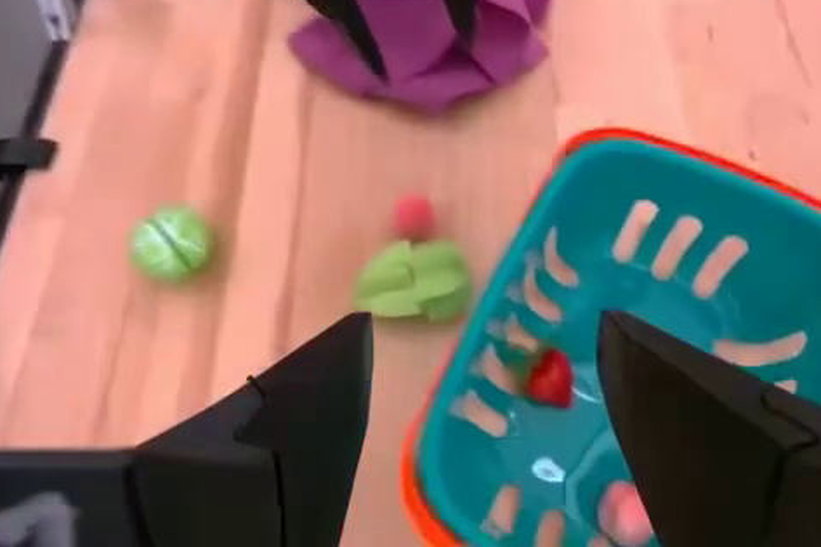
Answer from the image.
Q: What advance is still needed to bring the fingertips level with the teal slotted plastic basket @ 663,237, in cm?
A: Approx. 22.8 cm
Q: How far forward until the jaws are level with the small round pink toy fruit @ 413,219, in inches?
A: Approx. 10.2 in
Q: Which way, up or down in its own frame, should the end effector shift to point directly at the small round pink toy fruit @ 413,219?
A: Down
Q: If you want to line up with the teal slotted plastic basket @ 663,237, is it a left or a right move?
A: Right
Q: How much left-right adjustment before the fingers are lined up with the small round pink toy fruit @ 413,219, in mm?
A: Left 21 mm
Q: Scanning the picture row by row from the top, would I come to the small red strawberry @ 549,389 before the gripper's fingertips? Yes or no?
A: No
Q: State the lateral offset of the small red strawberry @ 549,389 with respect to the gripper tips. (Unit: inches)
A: Right 2.3 in
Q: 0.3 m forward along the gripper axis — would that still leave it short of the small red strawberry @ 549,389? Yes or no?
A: No
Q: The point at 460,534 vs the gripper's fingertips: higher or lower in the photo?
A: Lower
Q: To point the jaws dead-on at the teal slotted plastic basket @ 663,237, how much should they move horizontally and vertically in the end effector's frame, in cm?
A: Right 13.4 cm, then down 6.5 cm
